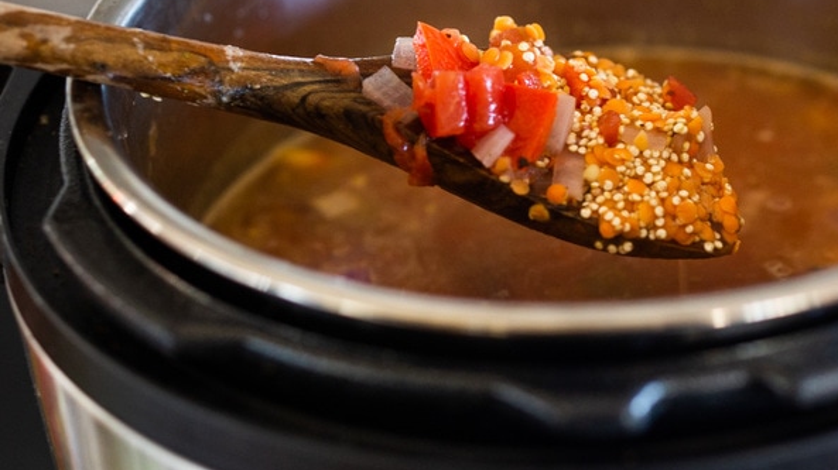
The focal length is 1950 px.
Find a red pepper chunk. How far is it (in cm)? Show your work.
Position in the image: (530, 120)
Endpoints: (527, 161), (533, 89)
Apparent size = √((533 − 527)² + (161 − 89)²) = 72 px
Real size ≈ 1.4 cm
Depth = focal length × real size / apparent size = 1950 × 1.4 / 72 = 37.9 cm
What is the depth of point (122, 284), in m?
0.324
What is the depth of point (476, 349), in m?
0.311
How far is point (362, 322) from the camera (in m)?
0.312
